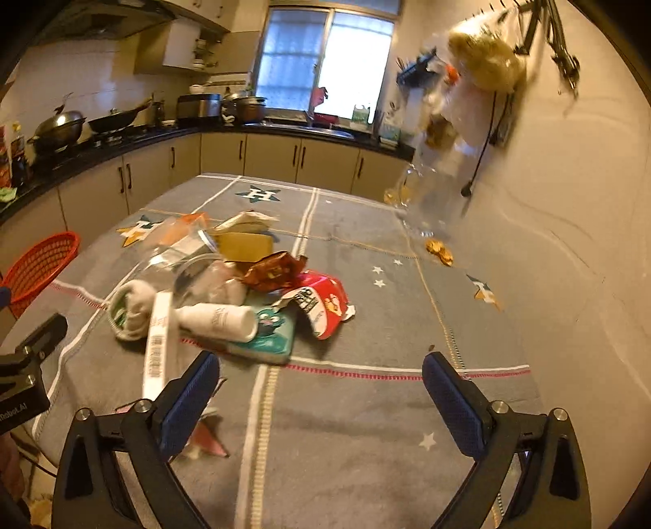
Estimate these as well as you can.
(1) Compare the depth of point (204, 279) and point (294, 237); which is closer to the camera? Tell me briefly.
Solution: Point (204, 279) is closer to the camera.
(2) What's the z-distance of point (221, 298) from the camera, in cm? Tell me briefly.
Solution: It's about 22.3 cm away.
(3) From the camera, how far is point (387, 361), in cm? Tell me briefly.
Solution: Point (387, 361) sits about 23.7 cm away.
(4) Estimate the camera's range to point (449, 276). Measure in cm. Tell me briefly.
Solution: Around 40.1 cm.
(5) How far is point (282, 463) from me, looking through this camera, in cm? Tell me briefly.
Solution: Roughly 14.4 cm from the viewpoint.
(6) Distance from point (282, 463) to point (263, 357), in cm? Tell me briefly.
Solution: About 9.4 cm.
